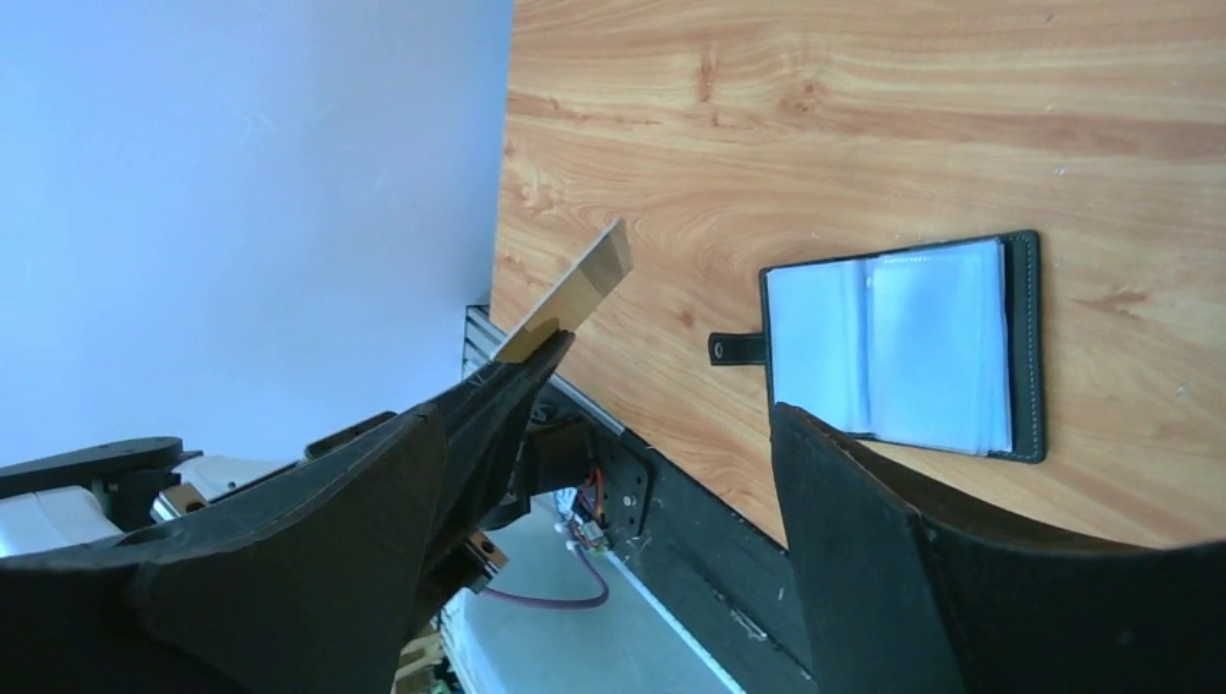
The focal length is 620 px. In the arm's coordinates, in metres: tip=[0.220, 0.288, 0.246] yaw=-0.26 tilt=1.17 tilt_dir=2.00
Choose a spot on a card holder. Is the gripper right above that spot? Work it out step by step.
Card holder: at (733, 350)
Where the gripper would land: (1021, 357)
Offset right in the picture ≈ -0.162 m
Offset up in the picture ≈ -0.008 m
Picture right, in the arm's axes = (cos(yaw), sin(yaw)) = (cos(-0.26), sin(-0.26)) = (0.966, -0.257)
Picture up, in the arm's axes = (-sin(yaw), cos(yaw)) = (0.257, 0.966)
Move = offset right × picture right + offset up × picture up = -0.162 × (0.966, -0.257) + (-0.008) × (0.257, 0.966) = (-0.159, 0.034) m
Goal = tip + move = (0.220, 0.288) + (-0.159, 0.034) = (0.061, 0.322) m
Distance to move = √((-0.159)² + 0.034²) = 0.163 m
Lined up (within 0.02 m)? 0.163 ≥ 0.02, so no
